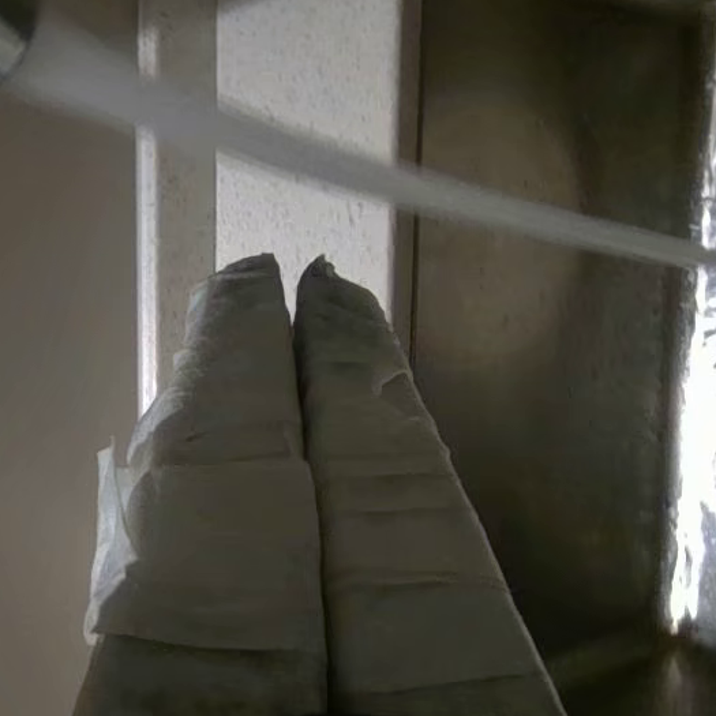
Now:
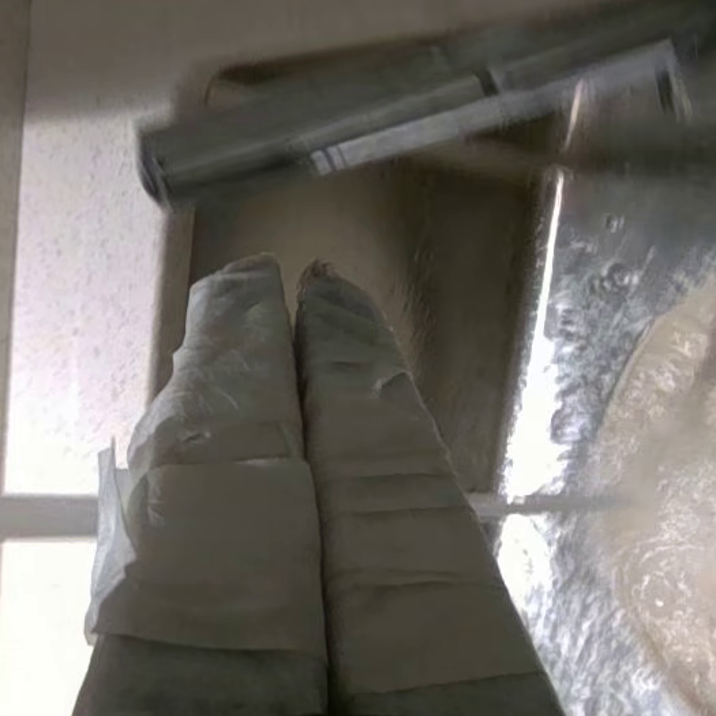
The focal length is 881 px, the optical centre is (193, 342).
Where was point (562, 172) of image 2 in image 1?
out of view
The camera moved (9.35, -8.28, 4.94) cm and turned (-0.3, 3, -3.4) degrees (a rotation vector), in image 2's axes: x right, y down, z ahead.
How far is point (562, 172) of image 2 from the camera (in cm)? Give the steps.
Match in image 1: out of view, so can't triangulate
Estimated depth ≈ 43.3 cm
